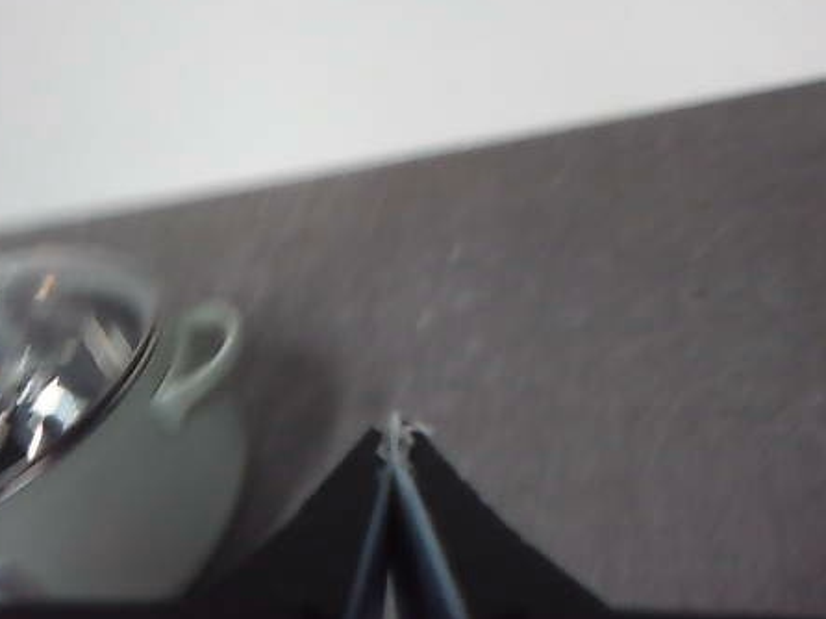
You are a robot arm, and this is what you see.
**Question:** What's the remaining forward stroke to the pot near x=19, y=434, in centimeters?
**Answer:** 33.0cm.

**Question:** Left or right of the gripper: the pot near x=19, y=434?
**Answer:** Left.

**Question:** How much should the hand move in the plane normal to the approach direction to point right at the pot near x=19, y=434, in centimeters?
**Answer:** 23.3cm to the left; 19.9cm down.

